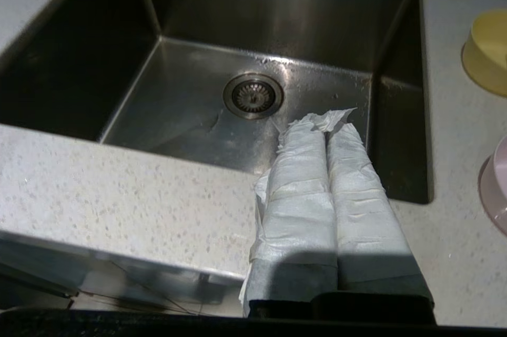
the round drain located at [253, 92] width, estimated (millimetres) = 116
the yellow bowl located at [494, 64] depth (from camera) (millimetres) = 383
